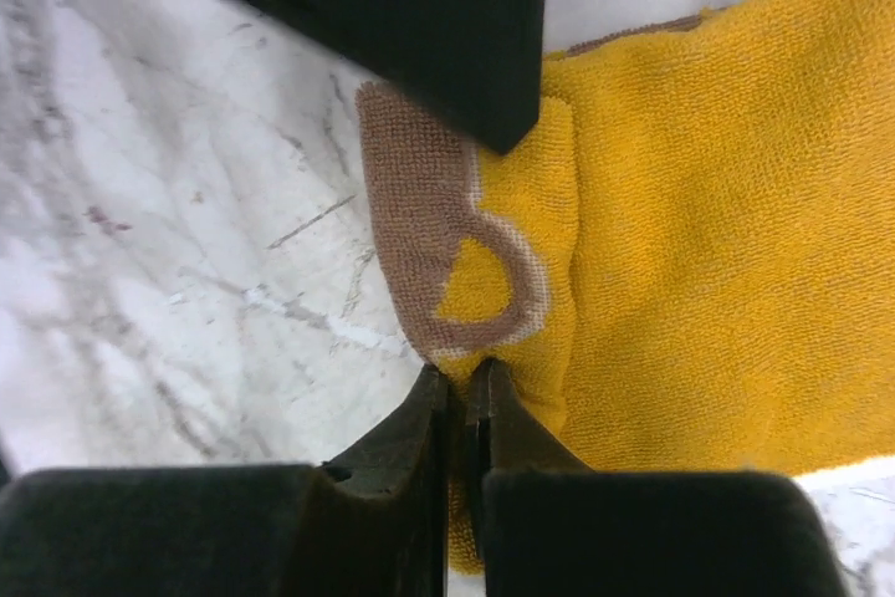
| range to the mustard-yellow towel at (724, 260) from gripper tips | 73mm. |
